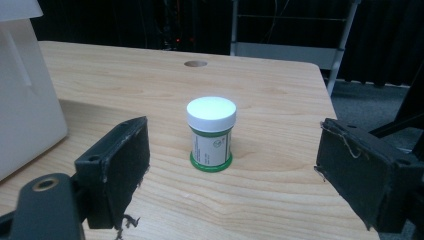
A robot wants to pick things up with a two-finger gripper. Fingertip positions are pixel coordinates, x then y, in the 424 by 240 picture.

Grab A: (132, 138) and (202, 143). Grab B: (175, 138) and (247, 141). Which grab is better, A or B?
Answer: B

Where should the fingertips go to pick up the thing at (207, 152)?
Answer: [[170, 127], [257, 151]]

